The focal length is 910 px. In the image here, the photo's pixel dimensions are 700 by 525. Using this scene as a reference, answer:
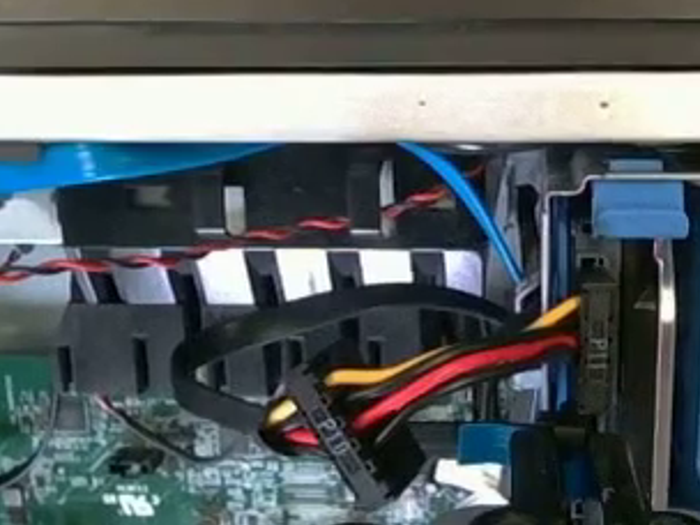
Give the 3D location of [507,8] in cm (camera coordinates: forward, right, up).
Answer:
(13.4, 2.4, 3.9)

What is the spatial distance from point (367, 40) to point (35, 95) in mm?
55

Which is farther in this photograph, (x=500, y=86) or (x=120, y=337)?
(x=120, y=337)

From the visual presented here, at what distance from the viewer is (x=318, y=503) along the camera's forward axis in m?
0.34

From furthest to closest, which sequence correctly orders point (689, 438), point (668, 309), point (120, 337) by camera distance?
point (120, 337) > point (689, 438) > point (668, 309)

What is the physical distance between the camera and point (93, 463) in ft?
1.16

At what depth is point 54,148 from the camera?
16.5 cm

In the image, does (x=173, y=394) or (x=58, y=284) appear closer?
(x=173, y=394)

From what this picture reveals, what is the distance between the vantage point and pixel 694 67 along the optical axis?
133 mm

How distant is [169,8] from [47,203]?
0.352 feet

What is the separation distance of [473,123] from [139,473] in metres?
0.24

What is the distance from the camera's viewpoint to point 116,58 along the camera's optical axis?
150 mm

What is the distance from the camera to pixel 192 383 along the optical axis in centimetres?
24.4

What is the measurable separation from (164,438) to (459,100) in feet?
0.77

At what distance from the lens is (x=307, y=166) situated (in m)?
0.22

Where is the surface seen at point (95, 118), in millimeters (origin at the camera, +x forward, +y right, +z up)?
(154, -40, 24)

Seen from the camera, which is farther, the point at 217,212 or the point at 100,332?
the point at 100,332

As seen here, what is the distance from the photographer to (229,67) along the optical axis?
148mm

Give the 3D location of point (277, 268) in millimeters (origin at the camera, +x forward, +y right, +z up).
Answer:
(232, -17, -1)

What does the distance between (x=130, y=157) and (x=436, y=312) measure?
93 mm

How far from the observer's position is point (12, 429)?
0.35m

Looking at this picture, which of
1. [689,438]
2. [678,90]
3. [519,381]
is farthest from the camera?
[519,381]

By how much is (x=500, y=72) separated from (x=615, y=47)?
18 mm
